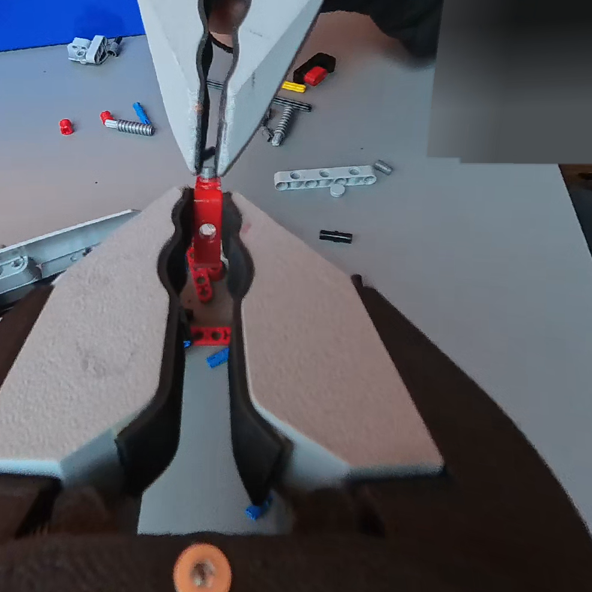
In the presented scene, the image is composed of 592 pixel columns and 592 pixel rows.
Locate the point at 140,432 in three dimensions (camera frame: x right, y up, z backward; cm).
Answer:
(-2.3, -1.9, -6.9)

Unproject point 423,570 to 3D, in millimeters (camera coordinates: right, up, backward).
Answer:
(12, -28, -58)

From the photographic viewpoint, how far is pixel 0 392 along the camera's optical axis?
6.8 cm

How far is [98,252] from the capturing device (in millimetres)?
97

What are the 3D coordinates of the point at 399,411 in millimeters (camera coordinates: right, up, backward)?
(14, -16, -78)

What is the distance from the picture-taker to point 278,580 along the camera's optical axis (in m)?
0.054

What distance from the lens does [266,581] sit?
0.053 m

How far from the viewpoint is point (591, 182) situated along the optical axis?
45.3cm

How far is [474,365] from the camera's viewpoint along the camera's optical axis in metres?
0.225

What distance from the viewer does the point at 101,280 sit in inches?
3.57

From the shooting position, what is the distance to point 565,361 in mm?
230

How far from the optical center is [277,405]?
2.95 inches
